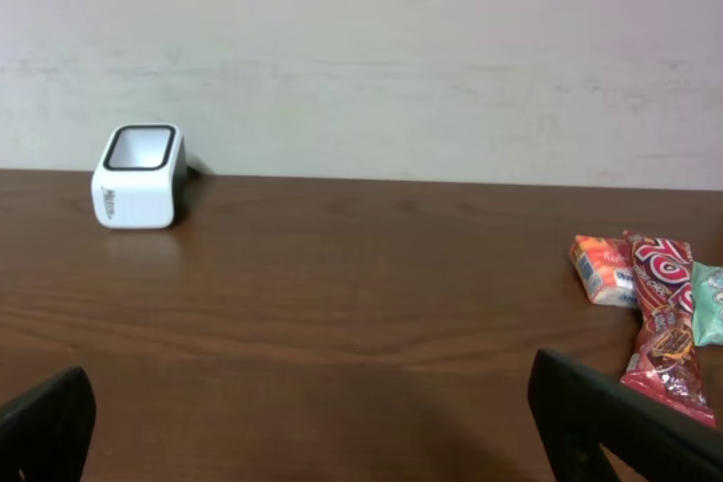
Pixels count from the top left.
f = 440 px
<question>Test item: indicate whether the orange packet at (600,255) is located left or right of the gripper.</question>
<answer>right</answer>
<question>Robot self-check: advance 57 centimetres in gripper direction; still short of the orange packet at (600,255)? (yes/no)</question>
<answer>no</answer>
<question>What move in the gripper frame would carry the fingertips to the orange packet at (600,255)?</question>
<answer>right by 27.6 centimetres, down by 10.7 centimetres, forward by 28.6 centimetres</answer>
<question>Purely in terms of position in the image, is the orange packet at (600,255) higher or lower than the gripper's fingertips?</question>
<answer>higher</answer>
